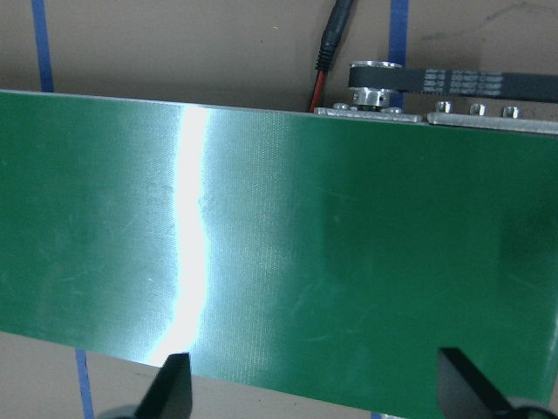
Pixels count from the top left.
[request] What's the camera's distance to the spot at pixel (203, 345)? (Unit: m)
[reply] 0.230 m
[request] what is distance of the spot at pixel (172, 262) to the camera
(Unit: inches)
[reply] 8.9 in
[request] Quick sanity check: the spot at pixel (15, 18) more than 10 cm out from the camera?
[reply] yes
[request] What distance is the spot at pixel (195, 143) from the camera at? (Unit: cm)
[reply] 20.9 cm
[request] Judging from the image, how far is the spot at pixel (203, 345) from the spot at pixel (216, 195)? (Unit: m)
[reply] 0.087 m
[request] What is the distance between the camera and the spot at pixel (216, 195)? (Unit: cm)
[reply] 21.3 cm
